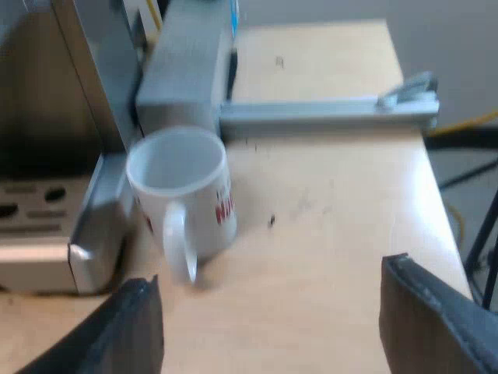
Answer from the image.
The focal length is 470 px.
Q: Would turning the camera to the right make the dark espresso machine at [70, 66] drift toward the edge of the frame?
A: yes
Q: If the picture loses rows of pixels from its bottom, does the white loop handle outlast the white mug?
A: no
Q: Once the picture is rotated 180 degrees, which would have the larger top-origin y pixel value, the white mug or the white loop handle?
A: the white mug
